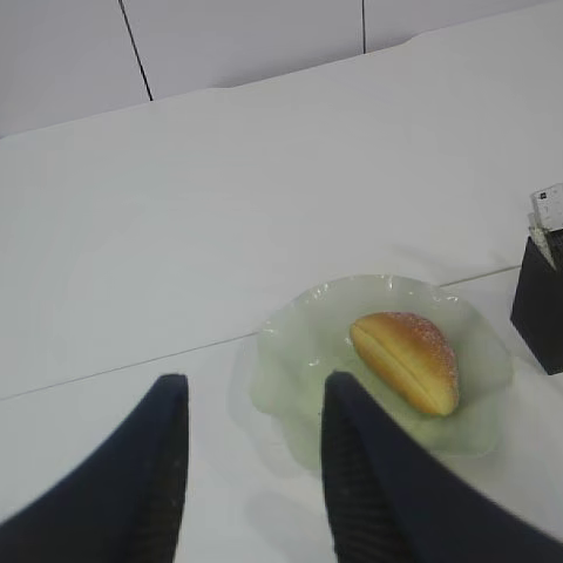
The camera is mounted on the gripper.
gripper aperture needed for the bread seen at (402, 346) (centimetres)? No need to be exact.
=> I'd put it at 6 centimetres.
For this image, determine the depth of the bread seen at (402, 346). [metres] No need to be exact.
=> It's roughly 0.50 metres from the lens.
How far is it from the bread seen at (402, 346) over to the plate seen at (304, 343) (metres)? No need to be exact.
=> Best guess: 0.10 metres.
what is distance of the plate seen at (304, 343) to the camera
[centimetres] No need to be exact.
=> 56 centimetres, roughly.
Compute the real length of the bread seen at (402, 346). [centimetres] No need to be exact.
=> I'd guess 10 centimetres.
